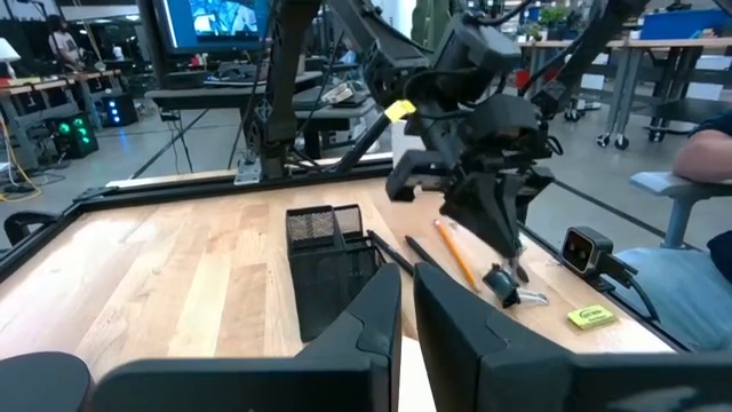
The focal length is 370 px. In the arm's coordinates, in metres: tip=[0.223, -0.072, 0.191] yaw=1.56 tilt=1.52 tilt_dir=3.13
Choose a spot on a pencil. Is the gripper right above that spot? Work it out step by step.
Pencil: pixel (446, 236)
Going straight down, the gripper lands: below the picture
Gap right in the picture ≈ 0.095 m
Gap up in the picture ≈ 0.386 m
Picture right, in the arm's axes = (cos(yaw), sin(yaw)) = (cos(1.56), sin(1.56)) = (0.011, 1.000)
Picture up, in the arm's axes = (-sin(yaw), cos(yaw)) = (-1.000, 0.011)
Move = gap right · picture right + gap up · picture up = 0.095 · (0.011, 1.000) + 0.386 · (-1.000, 0.011) = (-0.385, 0.099) m
New position = tip + move = (0.223, -0.072) + (-0.385, 0.099) = (-0.162, 0.027) m
Distance to move = √((-0.385)² + 0.099²) = 0.398 m
Lined up (within 0.02 m)? 0.398 ≥ 0.02, so no
